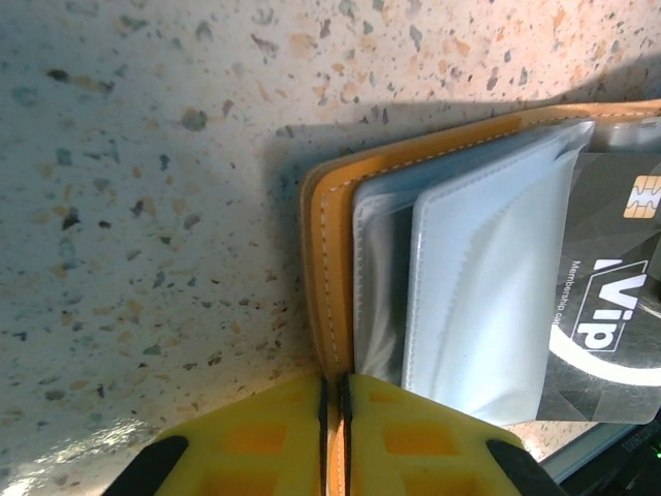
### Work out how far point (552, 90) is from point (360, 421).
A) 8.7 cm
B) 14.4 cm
A)

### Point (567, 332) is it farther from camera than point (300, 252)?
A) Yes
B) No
A)

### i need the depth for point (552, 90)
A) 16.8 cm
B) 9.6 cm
B)

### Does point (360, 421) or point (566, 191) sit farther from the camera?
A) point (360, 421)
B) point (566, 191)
B)

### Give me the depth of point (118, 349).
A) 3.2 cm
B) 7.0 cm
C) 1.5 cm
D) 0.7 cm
B)

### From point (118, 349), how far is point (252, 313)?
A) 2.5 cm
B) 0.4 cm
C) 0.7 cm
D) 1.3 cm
A)

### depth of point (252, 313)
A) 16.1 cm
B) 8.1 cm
B)

